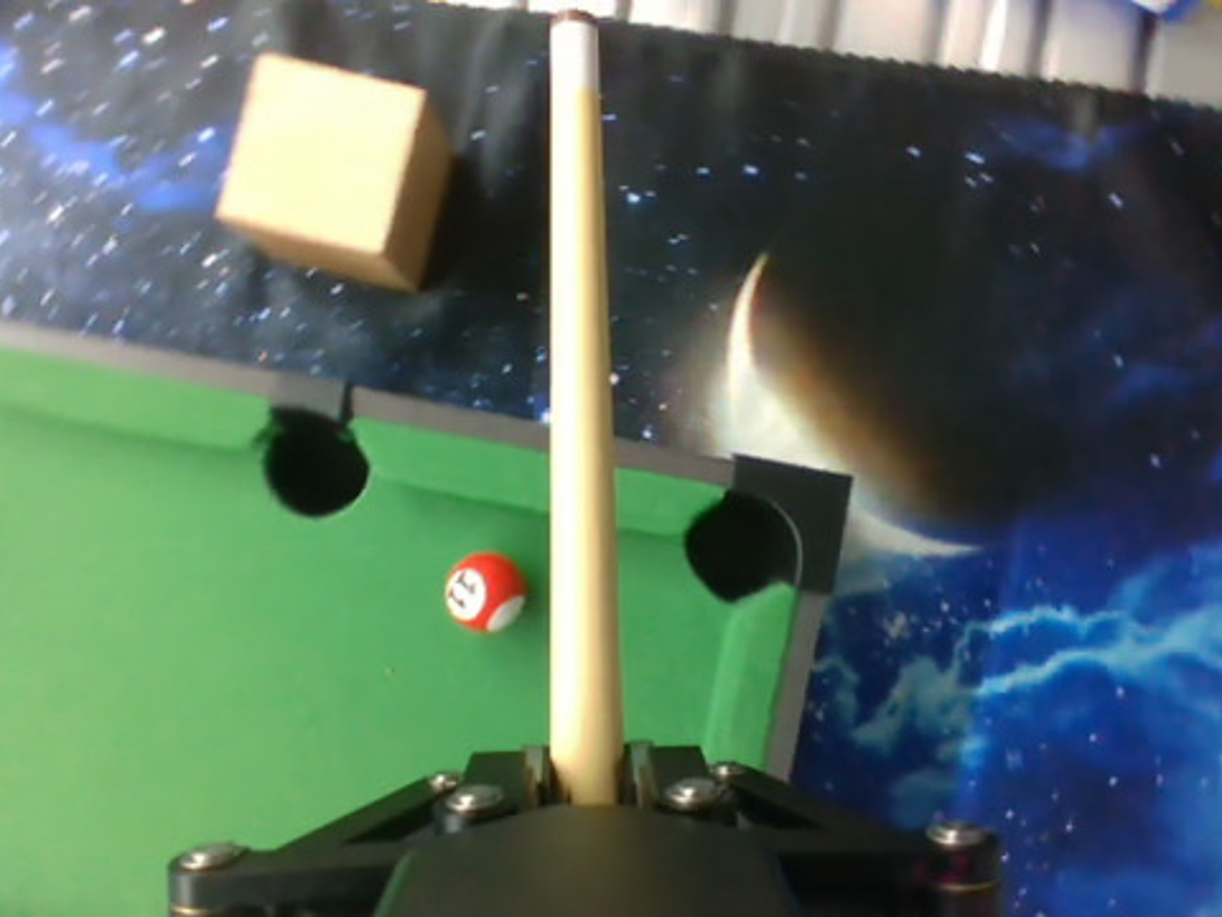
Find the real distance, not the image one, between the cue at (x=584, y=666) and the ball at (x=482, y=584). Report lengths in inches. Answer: Best guess: 7.4 inches.
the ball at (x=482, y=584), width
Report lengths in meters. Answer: Somewhere near 0.023 meters.
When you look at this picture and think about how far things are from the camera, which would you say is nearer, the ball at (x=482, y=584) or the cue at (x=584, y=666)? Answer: That's the cue.
